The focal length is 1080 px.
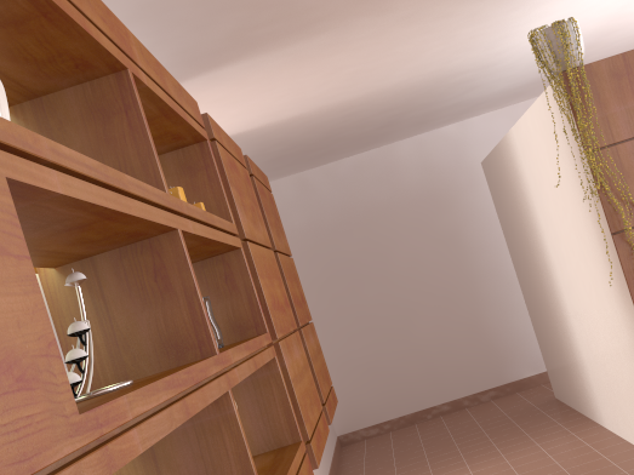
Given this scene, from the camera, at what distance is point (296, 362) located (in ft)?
12.5

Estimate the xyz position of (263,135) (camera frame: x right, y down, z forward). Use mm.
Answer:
(-357, -687, 7279)

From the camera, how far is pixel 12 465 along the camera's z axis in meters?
0.91

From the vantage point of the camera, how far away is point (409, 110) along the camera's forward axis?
324 inches

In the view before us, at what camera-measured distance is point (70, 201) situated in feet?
4.73

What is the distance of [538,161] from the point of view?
6266 millimetres

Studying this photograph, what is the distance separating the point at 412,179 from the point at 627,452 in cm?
436

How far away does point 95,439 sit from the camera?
1.16 metres

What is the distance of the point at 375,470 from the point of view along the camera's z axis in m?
7.87

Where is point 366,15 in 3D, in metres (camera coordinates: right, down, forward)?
(0.23, -1.02, 4.96)

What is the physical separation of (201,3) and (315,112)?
3019 millimetres

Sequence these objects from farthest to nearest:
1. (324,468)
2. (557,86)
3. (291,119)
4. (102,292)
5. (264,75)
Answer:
(324,468)
(291,119)
(264,75)
(557,86)
(102,292)

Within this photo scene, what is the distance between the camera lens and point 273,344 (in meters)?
3.44

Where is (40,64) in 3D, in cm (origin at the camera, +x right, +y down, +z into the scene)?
(-50, -31, 199)

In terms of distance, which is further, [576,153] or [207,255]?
[576,153]

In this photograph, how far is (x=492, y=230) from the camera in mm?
9745

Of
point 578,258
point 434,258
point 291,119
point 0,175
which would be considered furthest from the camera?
point 434,258

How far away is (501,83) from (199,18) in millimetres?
4470

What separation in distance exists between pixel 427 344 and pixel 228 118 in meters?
4.07

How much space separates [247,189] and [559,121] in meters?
2.02

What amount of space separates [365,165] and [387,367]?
1.86 m

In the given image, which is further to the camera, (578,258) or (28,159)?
(578,258)

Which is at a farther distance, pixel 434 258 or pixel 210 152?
pixel 434 258
